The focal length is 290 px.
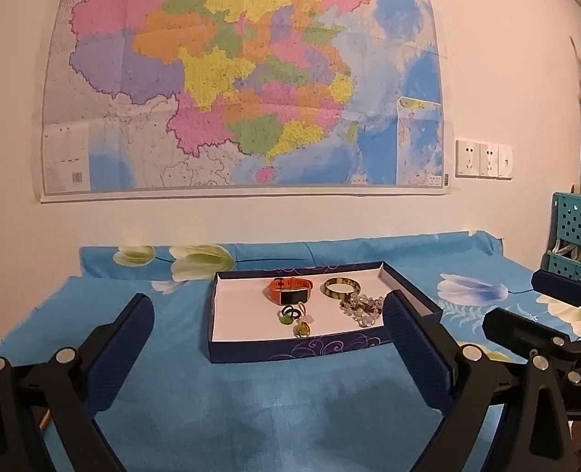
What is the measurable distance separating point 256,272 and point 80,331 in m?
0.291

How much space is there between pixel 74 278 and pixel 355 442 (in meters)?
0.517

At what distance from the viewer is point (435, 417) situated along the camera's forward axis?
0.667 ft

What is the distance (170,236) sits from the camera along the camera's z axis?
0.516m

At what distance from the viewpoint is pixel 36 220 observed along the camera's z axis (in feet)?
1.475

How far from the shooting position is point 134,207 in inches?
19.26

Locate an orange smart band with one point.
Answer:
(289, 289)

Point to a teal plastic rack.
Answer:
(580, 230)

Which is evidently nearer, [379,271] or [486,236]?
[379,271]

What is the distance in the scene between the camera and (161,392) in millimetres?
231

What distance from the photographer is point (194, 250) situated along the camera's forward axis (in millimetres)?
516

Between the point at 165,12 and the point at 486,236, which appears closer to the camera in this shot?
the point at 165,12

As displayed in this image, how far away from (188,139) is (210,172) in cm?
7.7

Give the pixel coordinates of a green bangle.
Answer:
[342, 287]

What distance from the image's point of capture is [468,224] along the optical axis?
2.092 feet

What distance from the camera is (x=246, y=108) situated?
1.559 ft

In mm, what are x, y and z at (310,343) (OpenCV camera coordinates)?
(23, 118, 298)

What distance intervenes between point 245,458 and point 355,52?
0.644m

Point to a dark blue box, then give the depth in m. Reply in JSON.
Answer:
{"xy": [293, 350], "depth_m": 0.297}

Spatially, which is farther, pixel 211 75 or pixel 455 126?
pixel 455 126

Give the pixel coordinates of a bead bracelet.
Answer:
(362,307)

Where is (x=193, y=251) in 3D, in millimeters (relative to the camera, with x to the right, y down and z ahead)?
(-181, 32, 514)
